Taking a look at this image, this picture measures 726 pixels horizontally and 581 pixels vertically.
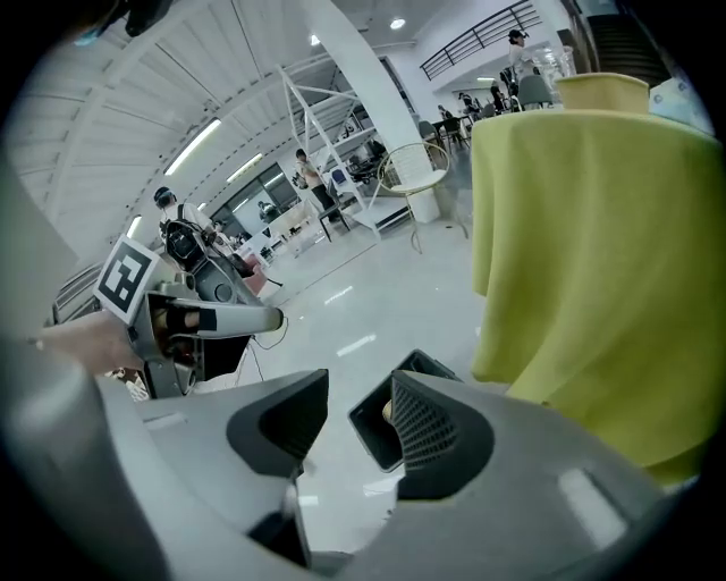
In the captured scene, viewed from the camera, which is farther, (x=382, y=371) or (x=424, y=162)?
(x=424, y=162)

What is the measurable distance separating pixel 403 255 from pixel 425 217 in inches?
21.28

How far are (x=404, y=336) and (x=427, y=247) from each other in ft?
2.555

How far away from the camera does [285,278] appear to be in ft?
8.130

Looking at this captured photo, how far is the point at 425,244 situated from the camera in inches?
51.93

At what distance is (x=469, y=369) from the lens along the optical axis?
0.561m

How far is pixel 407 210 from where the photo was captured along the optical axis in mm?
1737

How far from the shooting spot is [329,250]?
7.823ft

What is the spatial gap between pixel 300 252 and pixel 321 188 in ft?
4.537

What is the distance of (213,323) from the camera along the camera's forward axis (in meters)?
0.122

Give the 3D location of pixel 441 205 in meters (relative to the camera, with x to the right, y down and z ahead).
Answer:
(0.767, -0.747, 1.425)

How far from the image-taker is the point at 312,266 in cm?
225.6

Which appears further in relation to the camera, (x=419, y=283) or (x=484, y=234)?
(x=419, y=283)

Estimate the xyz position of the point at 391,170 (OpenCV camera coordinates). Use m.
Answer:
(0.317, -1.122, 1.473)

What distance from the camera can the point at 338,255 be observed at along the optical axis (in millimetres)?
2049

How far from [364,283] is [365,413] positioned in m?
0.998

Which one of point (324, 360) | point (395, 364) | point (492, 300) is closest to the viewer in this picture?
point (492, 300)
